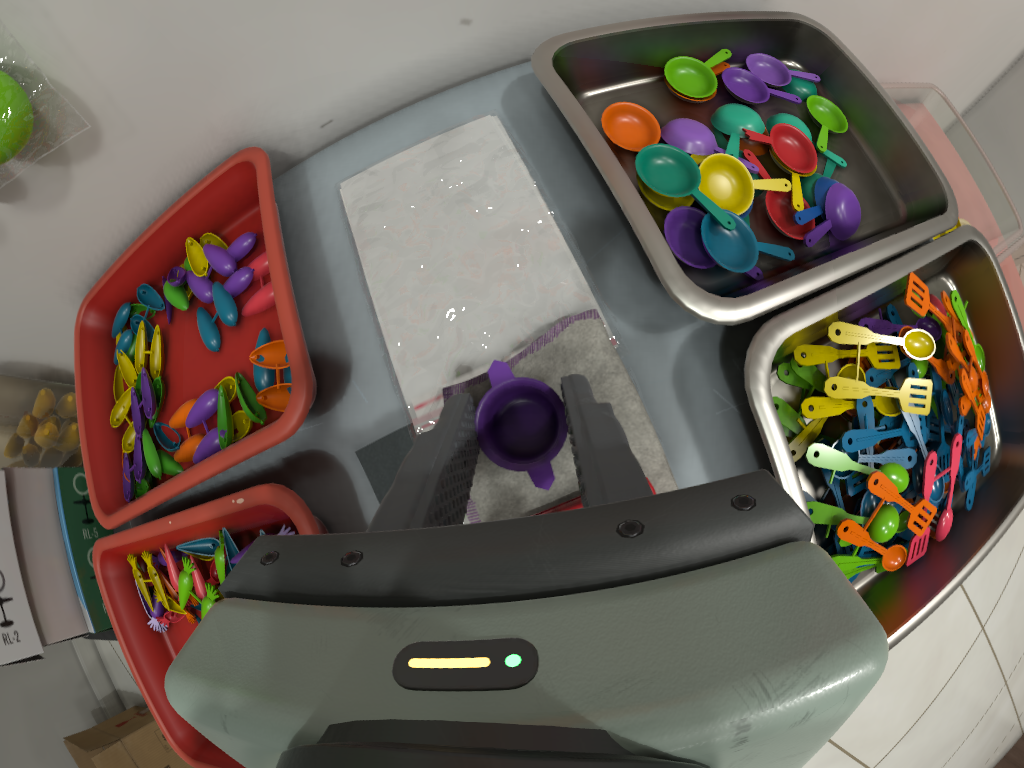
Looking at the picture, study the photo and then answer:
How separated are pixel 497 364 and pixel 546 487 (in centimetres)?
5.7

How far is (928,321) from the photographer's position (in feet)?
0.622

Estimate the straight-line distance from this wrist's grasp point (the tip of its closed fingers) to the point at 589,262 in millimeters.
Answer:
110

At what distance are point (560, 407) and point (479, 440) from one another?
37 millimetres

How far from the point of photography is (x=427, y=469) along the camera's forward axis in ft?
0.396

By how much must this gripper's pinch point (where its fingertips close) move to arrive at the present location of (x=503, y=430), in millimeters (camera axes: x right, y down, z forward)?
(-8, 11, 10)

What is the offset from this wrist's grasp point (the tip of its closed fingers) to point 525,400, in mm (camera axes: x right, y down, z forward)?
(3, -4, 11)

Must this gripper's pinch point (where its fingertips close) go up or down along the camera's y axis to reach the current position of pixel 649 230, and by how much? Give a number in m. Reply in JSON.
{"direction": "up", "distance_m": 0.087}

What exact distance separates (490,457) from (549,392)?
0.038 metres

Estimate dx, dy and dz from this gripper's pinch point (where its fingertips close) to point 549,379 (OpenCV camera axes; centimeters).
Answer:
(1.6, -1.4, 2.9)

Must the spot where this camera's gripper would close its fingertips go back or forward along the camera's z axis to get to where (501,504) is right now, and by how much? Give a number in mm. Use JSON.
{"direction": "forward", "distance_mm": 26}

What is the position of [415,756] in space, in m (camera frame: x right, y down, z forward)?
(-0.009, 0.033, 0.026)

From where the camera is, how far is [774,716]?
0.029 meters

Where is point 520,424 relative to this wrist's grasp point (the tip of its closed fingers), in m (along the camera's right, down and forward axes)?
(0.000, 0.008, 0.010)

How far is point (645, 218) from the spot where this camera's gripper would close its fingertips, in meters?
0.113

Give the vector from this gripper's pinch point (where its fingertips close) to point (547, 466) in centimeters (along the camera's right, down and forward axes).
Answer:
(1.1, 2.3, -1.1)

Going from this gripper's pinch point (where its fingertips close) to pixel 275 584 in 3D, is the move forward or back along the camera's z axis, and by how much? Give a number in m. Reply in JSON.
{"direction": "back", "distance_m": 0.122}

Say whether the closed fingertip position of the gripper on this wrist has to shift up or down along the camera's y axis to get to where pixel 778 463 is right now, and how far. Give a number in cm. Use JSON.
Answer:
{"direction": "down", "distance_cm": 2.6}

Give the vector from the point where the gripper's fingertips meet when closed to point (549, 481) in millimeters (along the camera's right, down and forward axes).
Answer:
(12, 30, -12)

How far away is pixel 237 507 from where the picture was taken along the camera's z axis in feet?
0.652
